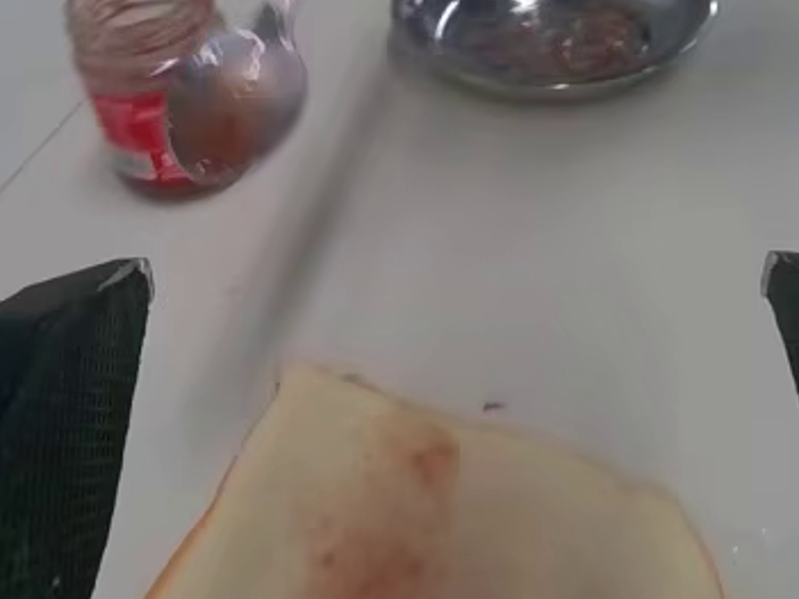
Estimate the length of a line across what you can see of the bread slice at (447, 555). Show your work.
Actual span: about 14.6 cm
Opposite edges: (174, 555), (709, 555)
Apparent span = 709 - 174 = 535 px
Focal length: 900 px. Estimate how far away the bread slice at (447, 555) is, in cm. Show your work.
Depth = focal length * actual span / apparent span = 900 * 14.6 / 535 = 24.6 cm
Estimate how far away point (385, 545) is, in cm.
24.7
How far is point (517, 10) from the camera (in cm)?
44.3
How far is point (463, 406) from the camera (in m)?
0.280
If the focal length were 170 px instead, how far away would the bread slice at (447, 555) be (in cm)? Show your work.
Depth = focal length * actual span / apparent span = 170 * 14.6 / 535 = 4.6 cm
